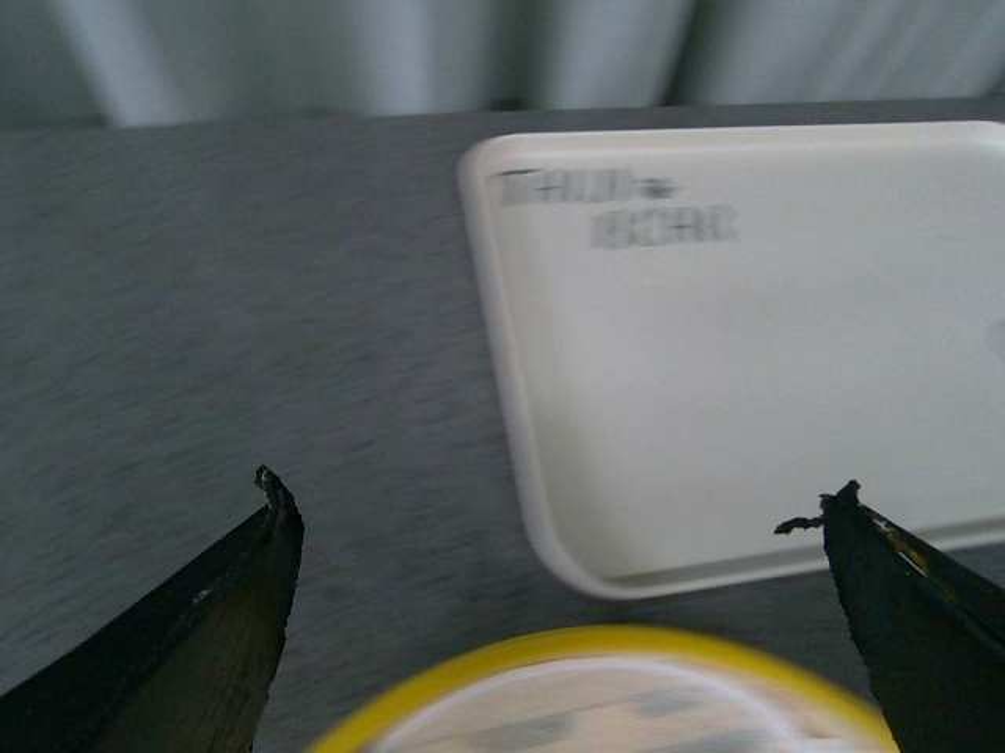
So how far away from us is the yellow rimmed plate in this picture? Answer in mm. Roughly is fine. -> 169 millimeters
